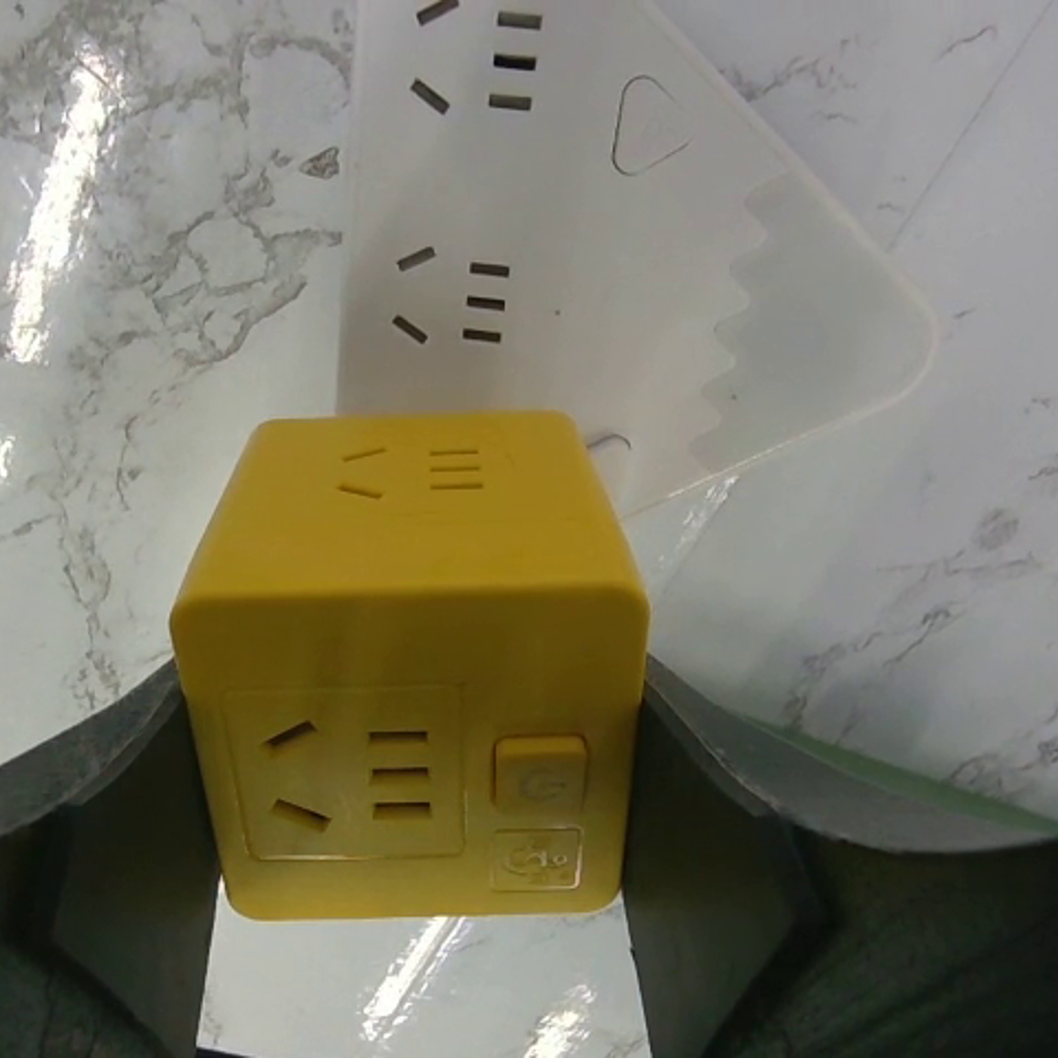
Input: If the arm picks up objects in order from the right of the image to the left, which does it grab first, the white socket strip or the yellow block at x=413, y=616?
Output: the white socket strip
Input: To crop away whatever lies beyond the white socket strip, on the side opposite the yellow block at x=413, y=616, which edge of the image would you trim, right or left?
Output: right
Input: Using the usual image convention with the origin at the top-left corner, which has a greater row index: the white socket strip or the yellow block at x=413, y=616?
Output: the yellow block
